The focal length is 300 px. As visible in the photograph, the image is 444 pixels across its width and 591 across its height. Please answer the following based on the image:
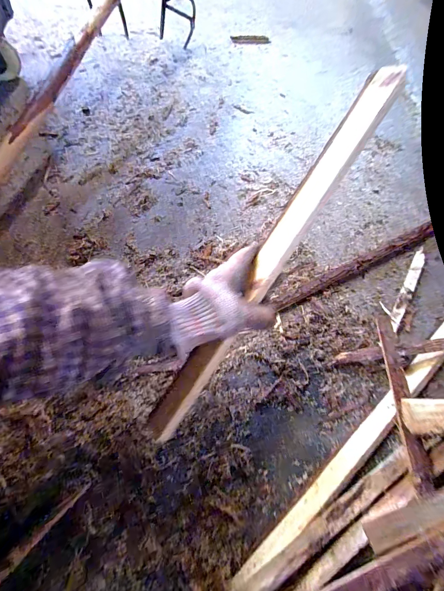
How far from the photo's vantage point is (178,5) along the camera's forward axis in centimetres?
85.1

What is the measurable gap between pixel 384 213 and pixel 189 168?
39.9 cm

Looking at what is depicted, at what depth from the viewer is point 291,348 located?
0.447 meters

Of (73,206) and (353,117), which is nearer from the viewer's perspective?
(353,117)

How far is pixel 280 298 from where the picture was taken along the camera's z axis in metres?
0.479

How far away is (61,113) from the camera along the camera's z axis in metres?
0.726

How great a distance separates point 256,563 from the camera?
313 millimetres

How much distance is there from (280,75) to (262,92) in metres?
0.119

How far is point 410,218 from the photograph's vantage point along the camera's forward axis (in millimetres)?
571

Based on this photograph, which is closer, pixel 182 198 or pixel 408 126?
pixel 182 198

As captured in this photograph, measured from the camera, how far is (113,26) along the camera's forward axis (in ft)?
2.974

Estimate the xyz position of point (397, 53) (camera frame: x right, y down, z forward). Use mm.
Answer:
(551, -758, 952)

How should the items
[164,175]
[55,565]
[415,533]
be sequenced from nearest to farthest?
[415,533], [55,565], [164,175]

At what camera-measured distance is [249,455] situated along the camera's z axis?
373mm

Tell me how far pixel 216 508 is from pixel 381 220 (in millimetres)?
544

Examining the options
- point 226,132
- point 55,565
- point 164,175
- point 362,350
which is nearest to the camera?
point 55,565

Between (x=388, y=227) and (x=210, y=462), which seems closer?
(x=210, y=462)

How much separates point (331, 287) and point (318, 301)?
38 millimetres

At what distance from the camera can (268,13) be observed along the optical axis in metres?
1.043

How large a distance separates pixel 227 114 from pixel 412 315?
61.5 centimetres

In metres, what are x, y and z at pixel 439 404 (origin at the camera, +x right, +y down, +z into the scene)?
(0.230, 0.115, 0.322)

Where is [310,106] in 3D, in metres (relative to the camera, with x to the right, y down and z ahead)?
(0.229, -0.489, 0.785)

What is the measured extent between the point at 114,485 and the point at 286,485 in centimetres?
20.2
